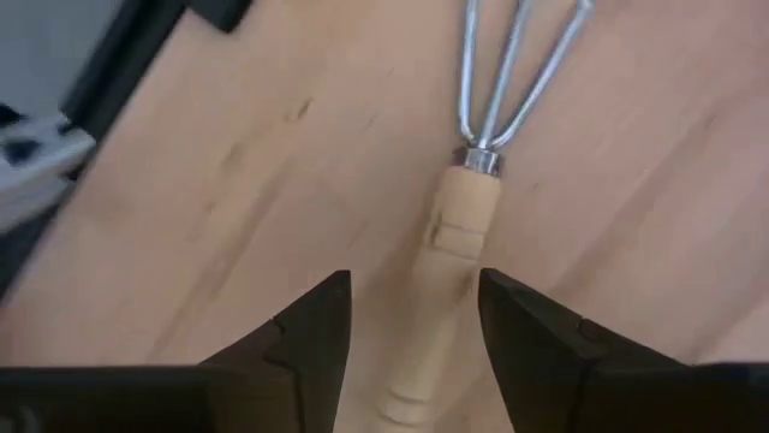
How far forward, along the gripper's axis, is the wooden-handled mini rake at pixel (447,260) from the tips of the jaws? Approximately 0.013 m.
